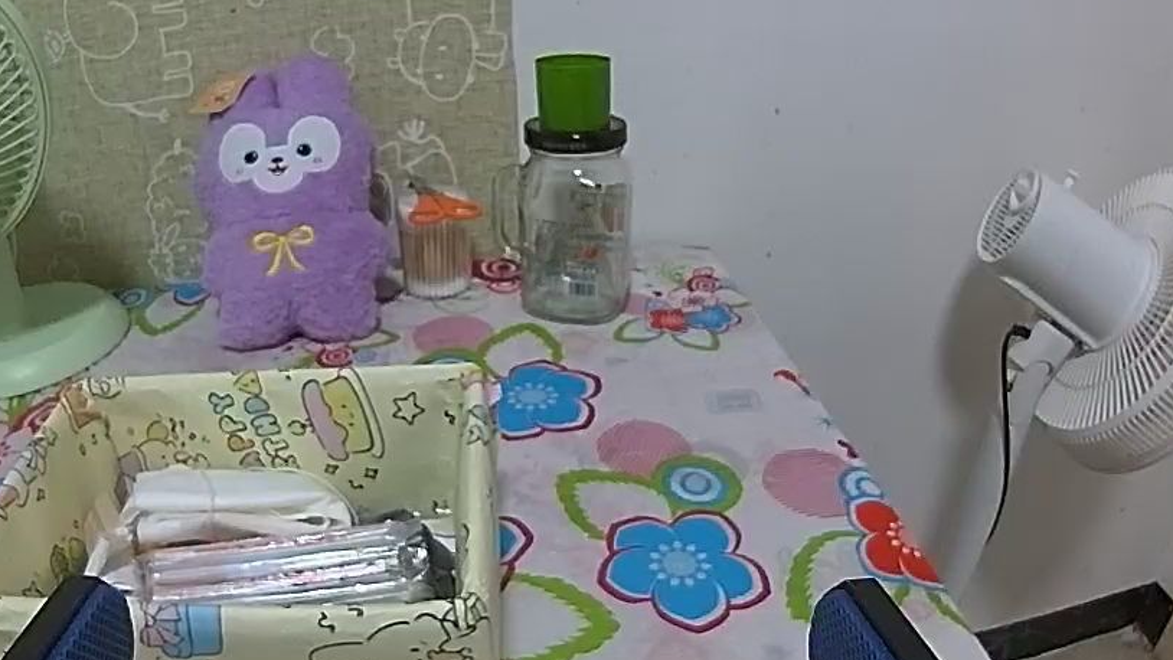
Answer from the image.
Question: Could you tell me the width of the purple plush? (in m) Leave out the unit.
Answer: 0.124

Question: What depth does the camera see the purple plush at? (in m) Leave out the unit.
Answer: 0.609

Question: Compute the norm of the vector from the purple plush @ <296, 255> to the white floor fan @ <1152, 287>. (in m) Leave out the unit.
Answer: 0.699

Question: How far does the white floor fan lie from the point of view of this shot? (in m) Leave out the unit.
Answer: 0.586

